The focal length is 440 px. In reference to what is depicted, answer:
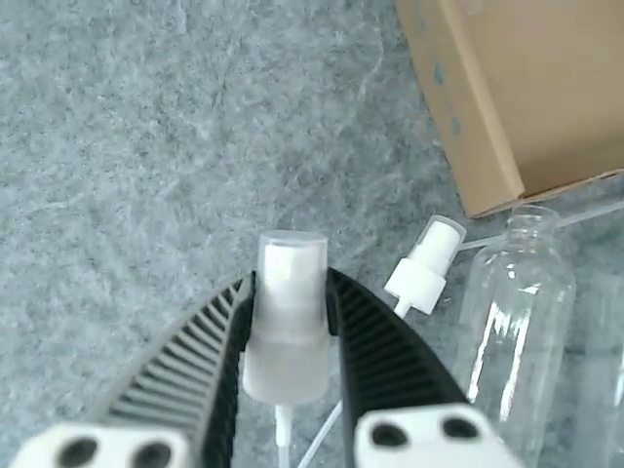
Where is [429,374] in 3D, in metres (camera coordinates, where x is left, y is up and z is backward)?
(-0.024, -0.028, -0.090)

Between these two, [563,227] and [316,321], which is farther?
[563,227]

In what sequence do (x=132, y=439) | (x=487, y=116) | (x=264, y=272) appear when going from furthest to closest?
(x=487, y=116) > (x=264, y=272) > (x=132, y=439)

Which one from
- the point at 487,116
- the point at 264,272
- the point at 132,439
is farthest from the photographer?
the point at 487,116

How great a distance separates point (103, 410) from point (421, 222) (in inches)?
7.19

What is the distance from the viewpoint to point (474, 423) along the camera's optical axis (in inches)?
3.01

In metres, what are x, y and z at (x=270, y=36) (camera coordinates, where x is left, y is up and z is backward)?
(0.022, 0.110, -0.241)

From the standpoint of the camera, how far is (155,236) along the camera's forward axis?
235mm

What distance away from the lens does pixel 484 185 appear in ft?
0.66

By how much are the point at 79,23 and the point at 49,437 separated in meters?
0.25

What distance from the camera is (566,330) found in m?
0.21

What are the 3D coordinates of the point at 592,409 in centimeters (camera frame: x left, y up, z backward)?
(-13.8, -8.5, -21.6)

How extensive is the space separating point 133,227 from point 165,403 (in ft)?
0.56

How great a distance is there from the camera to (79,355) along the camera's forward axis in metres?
0.23

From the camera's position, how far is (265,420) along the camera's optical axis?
0.22 meters

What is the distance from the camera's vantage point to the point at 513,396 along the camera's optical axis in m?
0.21

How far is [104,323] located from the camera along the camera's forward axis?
233 mm

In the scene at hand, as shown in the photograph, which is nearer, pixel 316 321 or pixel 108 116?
pixel 316 321

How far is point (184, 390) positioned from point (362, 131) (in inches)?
7.03

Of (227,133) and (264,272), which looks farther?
(227,133)

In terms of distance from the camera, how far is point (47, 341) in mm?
235

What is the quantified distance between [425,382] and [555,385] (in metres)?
0.16

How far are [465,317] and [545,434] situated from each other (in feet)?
0.23
